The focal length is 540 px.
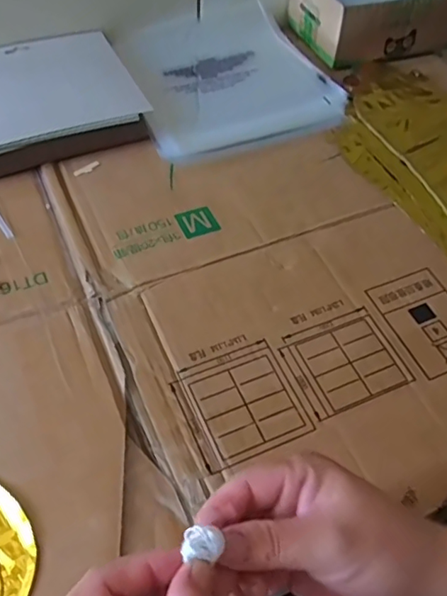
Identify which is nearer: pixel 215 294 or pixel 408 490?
pixel 408 490

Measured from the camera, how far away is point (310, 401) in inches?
15.66

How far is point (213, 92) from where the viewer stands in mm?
617

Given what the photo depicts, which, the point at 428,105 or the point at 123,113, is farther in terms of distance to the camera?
the point at 428,105

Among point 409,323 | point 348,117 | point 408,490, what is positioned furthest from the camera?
point 348,117

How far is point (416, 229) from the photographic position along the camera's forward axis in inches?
19.82

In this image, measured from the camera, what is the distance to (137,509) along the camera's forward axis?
1.136ft

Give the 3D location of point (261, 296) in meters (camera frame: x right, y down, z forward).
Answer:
(0.031, -0.001, 0.449)

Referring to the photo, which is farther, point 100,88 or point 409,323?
point 100,88

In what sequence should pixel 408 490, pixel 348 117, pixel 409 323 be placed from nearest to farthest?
pixel 408 490 < pixel 409 323 < pixel 348 117

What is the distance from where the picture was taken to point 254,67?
0.651 m

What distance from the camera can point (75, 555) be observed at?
0.324 m

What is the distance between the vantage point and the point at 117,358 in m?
0.409

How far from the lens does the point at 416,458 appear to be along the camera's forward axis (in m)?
0.376

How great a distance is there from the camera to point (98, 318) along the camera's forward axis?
429mm

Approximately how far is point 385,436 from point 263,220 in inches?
8.53

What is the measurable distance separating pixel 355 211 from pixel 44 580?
389 millimetres

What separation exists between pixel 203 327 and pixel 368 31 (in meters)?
0.434

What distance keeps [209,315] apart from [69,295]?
0.115 m

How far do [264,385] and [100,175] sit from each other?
0.271m

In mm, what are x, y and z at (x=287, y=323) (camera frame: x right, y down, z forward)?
(51, 20, 435)

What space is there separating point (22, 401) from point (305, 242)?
269mm

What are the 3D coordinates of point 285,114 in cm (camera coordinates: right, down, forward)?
(6.7, -20.0, 60.1)
